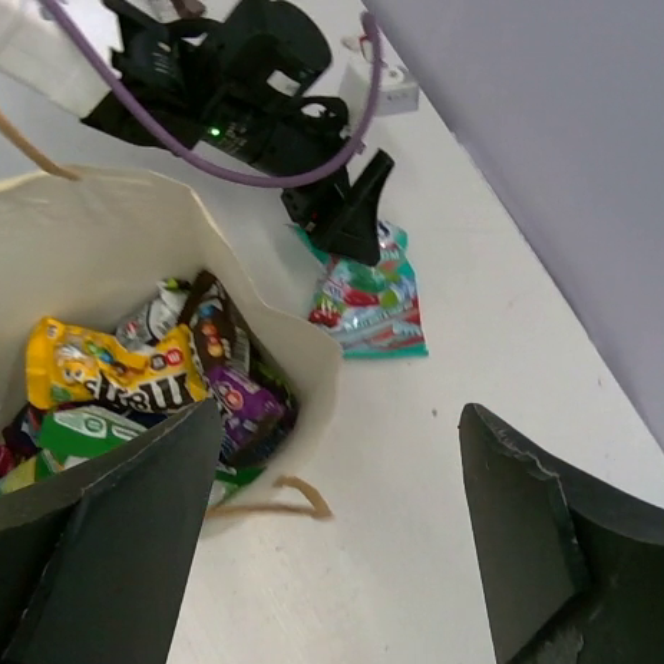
<question>Please estimate how far the packet at (x=367, y=307) lies ahead of the gripper tips along its pointing axis. A rough figure will do.</question>
<answer>around 12 in</answer>
